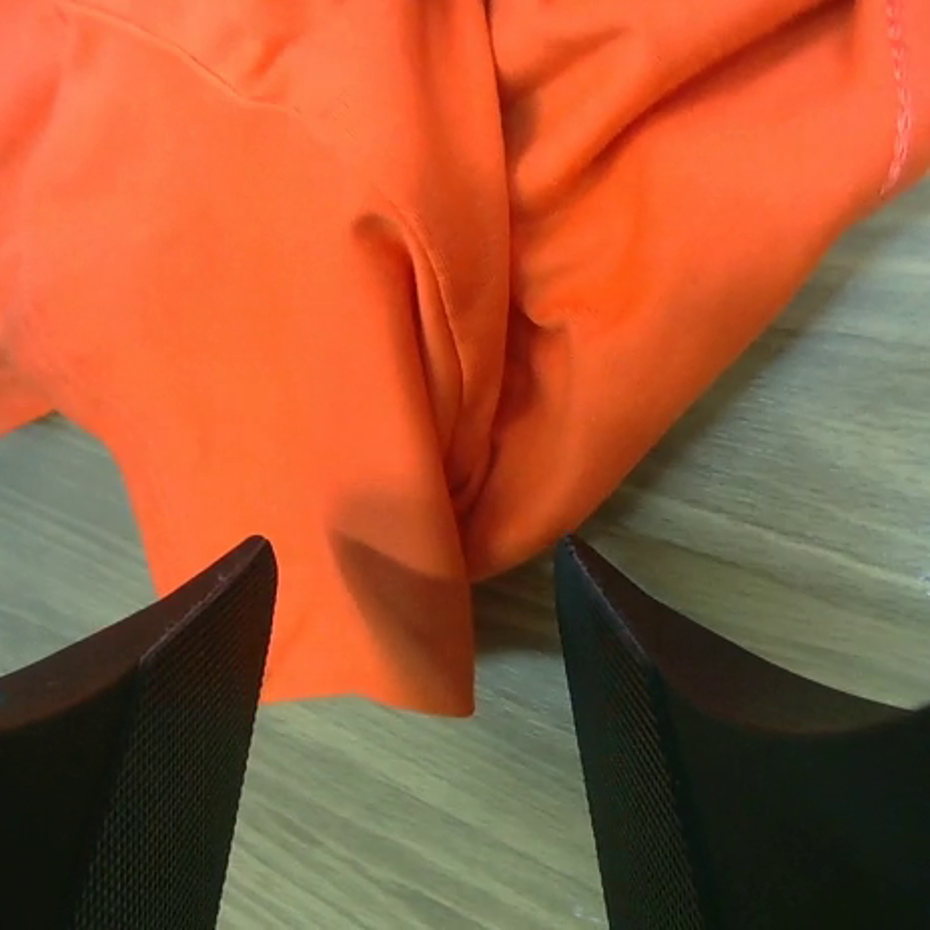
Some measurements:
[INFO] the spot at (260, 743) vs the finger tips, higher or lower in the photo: lower
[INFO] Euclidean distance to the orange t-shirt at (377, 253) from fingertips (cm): 6
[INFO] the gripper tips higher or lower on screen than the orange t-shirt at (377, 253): lower
